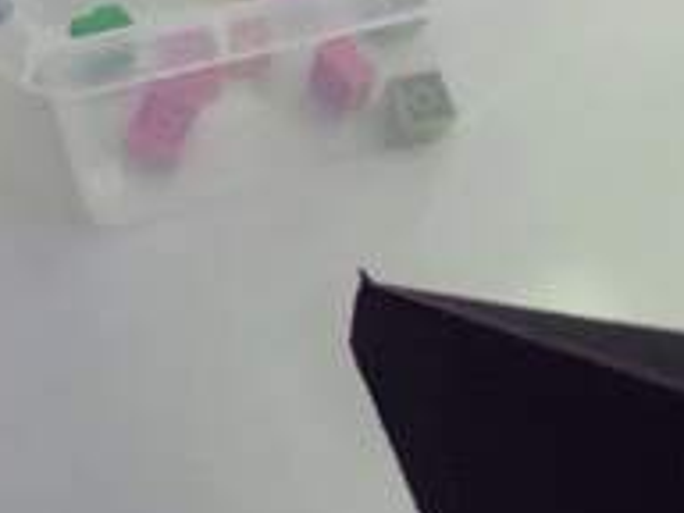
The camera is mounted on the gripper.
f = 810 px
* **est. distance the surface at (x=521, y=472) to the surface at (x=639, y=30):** 54 cm
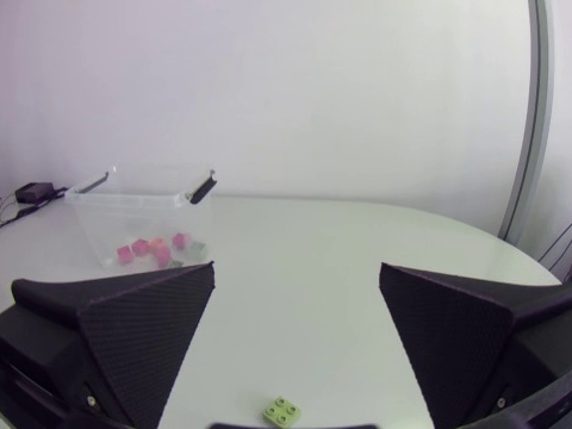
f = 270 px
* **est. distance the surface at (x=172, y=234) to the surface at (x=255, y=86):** 48 cm
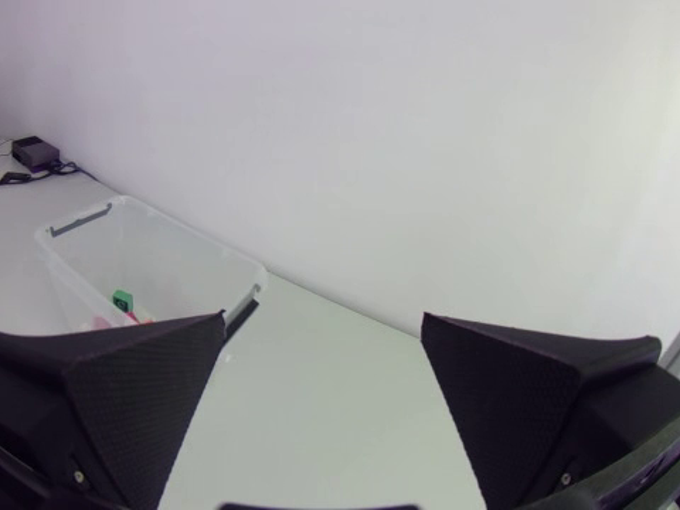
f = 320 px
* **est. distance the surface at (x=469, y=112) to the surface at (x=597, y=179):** 30 cm
